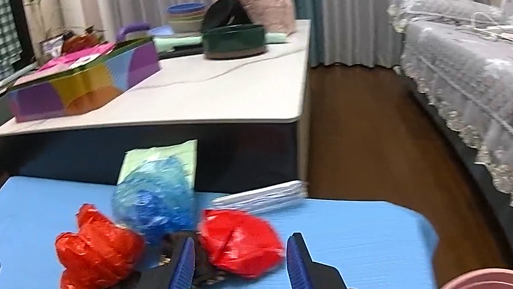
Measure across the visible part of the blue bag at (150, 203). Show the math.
Actual span ≈ 8.2 cm
Endpoints: (115, 219), (193, 186)
Apparent span = √((193 - 115)² + (219 - 186)²) = 85 px
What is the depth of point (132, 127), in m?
0.341
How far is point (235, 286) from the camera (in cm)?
25.0
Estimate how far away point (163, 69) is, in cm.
57.5
